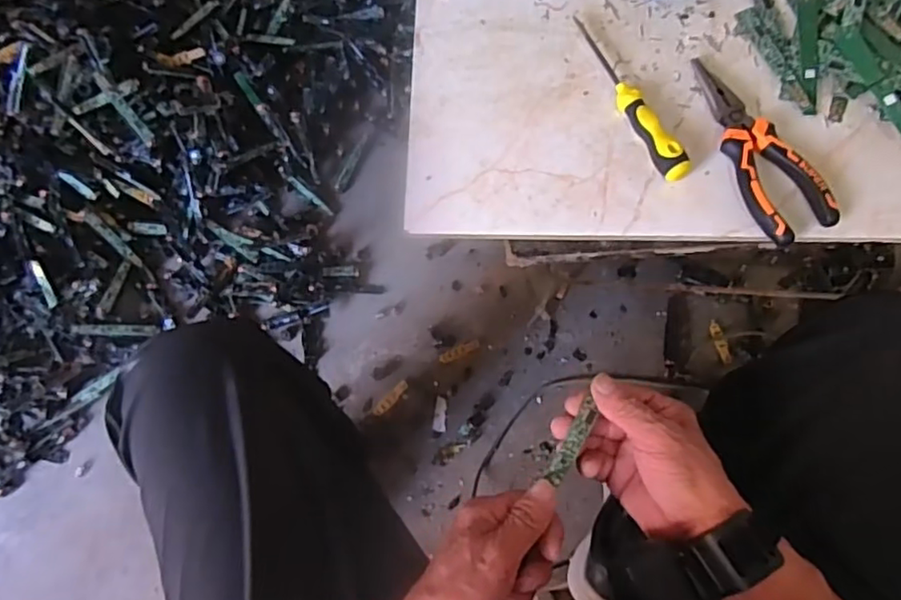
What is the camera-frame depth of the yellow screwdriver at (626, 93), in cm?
46.9
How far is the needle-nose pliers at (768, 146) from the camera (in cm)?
45.9
